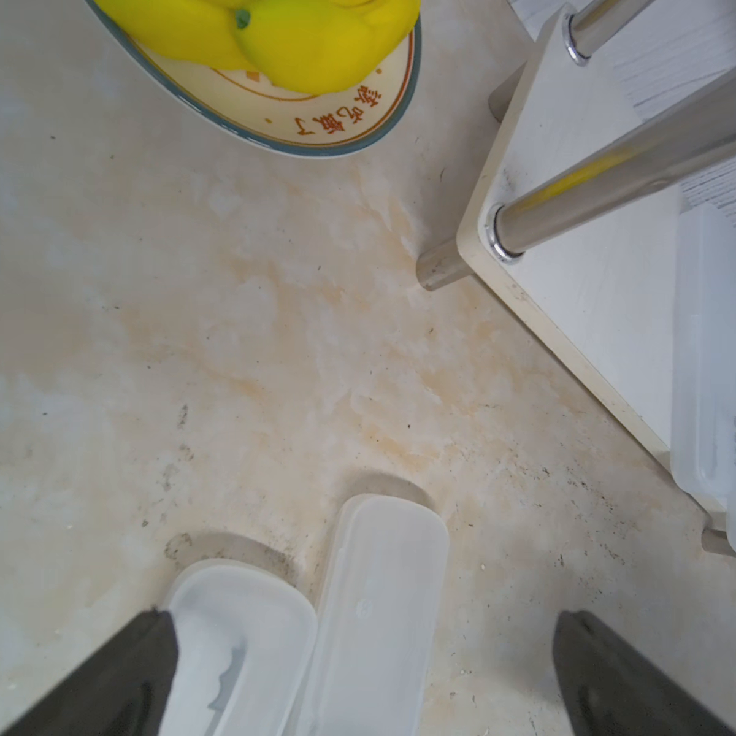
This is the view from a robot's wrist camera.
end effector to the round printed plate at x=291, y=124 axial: 0.192 metres
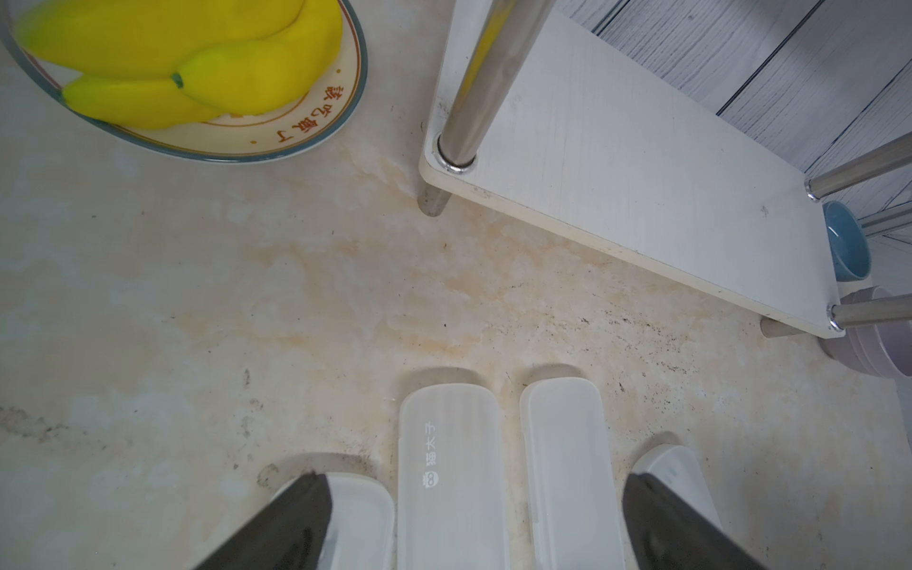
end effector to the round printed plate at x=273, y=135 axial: 0.183 metres
